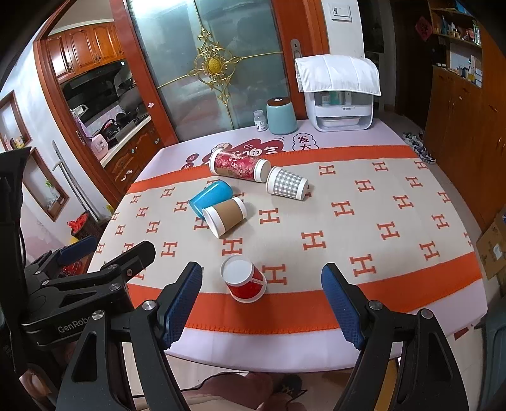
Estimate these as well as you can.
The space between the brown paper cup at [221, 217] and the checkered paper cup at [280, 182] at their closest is 0.07 m.
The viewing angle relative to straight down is 46 deg.
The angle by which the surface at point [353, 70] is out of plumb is 38 deg.
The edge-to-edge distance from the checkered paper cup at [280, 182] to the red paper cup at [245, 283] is 0.19 m.
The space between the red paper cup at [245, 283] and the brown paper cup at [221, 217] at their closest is 0.10 m.
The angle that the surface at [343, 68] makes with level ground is 50 deg.
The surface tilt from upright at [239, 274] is 86 deg.
